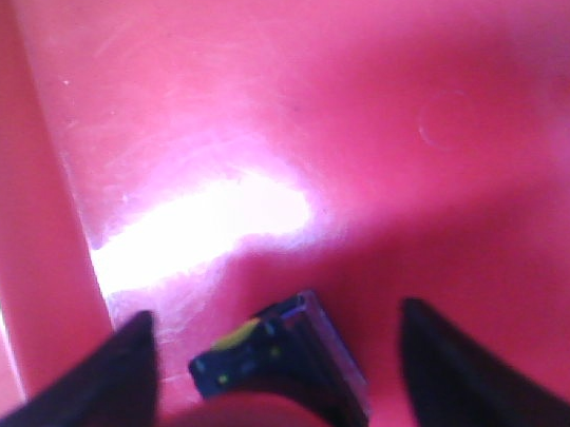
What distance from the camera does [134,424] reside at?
106 mm

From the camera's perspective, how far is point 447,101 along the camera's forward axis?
146 mm

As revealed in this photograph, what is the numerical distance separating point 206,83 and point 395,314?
0.087 meters

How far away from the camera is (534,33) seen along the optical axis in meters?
0.142

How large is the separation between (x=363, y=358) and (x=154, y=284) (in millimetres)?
66

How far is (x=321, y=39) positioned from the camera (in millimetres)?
148

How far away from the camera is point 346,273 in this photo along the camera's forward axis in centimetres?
15.2

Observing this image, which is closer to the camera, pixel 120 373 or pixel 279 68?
pixel 120 373

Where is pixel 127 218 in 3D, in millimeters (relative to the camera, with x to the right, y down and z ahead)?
(-48, 2, 158)

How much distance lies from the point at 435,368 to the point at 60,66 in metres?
0.135

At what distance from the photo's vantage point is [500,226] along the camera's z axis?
0.481 ft

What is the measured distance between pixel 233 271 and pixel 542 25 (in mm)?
109

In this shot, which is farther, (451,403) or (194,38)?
(194,38)

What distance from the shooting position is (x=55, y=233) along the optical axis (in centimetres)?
15.3

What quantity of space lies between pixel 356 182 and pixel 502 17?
0.195 feet

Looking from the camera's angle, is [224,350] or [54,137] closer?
[224,350]

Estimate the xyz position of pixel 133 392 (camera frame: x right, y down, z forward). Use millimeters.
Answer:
(-30, 36, 105)

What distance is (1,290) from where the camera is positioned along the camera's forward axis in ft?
0.440

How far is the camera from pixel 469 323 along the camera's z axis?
15.0 centimetres

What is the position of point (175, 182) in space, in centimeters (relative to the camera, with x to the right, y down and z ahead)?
(-3.3, -0.9, 15.5)

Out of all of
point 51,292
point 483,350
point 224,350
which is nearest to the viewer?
point 483,350

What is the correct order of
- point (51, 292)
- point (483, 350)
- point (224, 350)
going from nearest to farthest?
point (483, 350), point (224, 350), point (51, 292)
